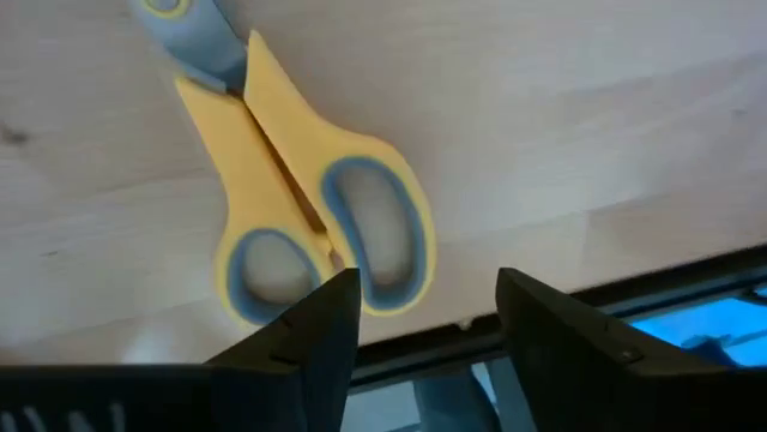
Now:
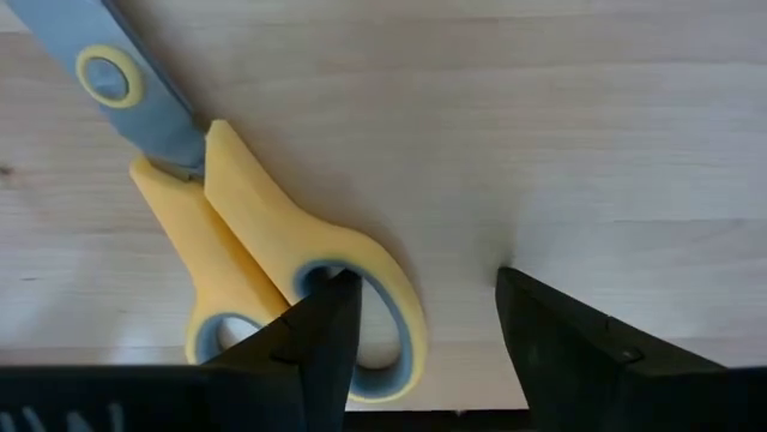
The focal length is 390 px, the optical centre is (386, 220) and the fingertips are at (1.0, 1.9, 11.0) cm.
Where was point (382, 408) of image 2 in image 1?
[392, 332]
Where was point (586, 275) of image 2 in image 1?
[560, 149]
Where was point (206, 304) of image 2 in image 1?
[238, 221]
